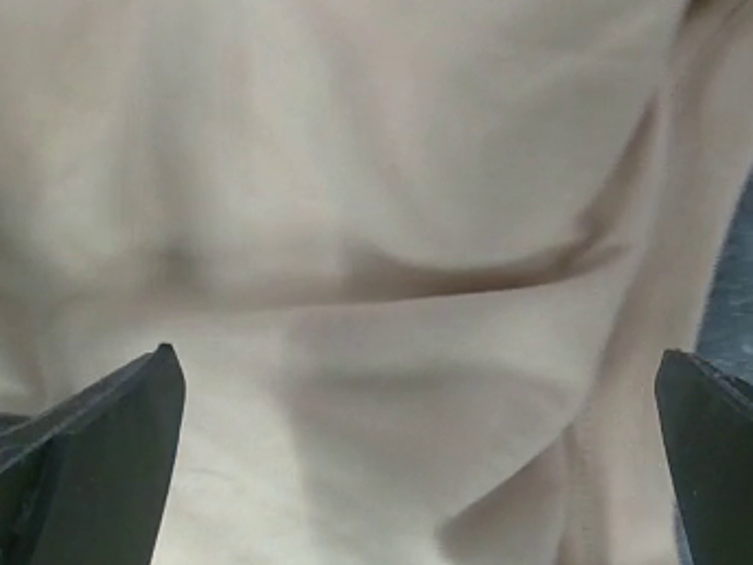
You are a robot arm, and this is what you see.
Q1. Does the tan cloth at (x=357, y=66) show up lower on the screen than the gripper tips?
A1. No.

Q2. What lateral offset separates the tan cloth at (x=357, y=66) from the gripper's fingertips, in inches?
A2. 0.5 inches left.

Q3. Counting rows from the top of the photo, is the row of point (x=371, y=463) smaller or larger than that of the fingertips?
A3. The row number is larger for point (x=371, y=463).

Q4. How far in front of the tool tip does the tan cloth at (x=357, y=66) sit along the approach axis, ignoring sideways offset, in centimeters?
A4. Looks like 6.7 centimeters.

